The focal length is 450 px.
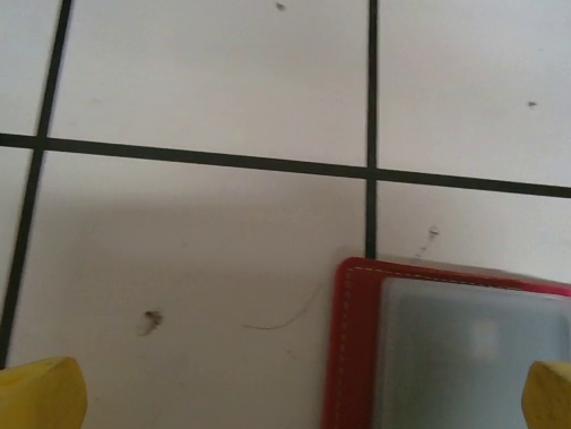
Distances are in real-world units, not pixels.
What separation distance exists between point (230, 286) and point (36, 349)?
0.053m

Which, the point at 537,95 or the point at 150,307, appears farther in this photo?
the point at 537,95

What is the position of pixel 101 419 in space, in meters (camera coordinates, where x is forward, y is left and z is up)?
(0.117, 0.048, -0.054)

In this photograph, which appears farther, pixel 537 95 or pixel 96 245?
pixel 537 95

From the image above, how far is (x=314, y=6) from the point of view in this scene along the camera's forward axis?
0.153 m

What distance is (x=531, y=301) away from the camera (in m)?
0.137

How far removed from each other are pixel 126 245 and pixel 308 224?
53 millimetres

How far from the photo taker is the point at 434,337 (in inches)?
5.05

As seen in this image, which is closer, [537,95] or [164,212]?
[164,212]

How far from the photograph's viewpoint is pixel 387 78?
0.150 meters

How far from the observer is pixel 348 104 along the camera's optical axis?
0.146m

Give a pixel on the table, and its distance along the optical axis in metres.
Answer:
(208, 58), 0.144 metres

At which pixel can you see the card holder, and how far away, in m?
[459,386], 0.128 m

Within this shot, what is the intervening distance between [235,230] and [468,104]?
90 millimetres

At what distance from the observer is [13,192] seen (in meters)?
0.128

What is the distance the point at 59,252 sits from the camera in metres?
0.125

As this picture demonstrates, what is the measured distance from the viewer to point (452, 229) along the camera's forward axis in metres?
0.140

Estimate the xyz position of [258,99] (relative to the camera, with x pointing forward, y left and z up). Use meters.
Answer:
(0.143, 0.009, 0.037)

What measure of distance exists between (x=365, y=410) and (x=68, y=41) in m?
0.141
